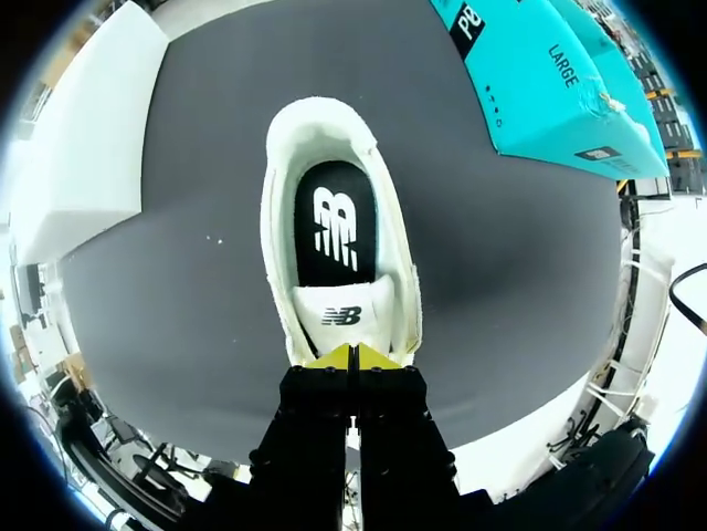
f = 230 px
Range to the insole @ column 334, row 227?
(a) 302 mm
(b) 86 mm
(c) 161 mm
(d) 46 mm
(c) 161 mm
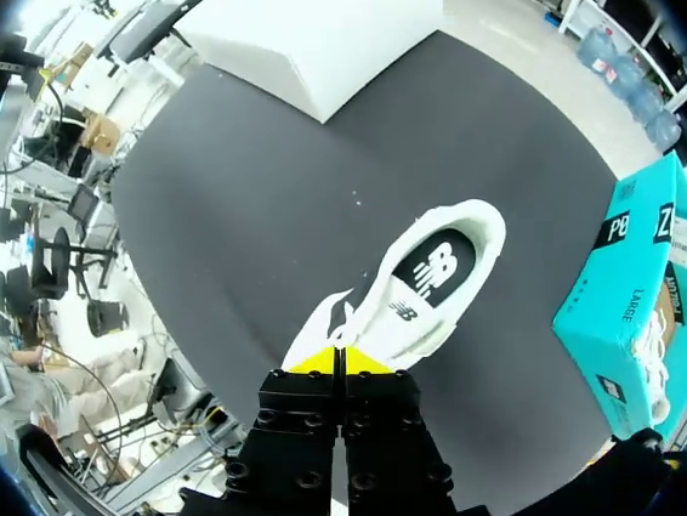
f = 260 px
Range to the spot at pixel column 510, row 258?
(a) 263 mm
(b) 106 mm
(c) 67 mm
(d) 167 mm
(a) 263 mm
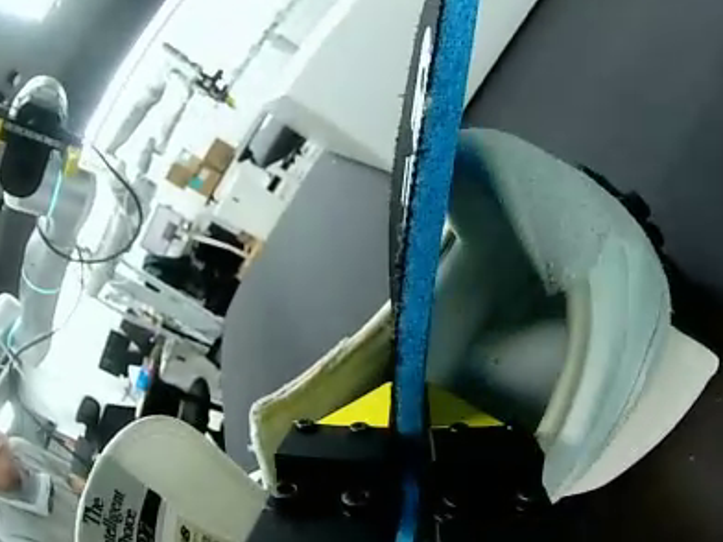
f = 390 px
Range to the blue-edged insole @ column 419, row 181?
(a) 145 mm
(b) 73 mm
(b) 73 mm
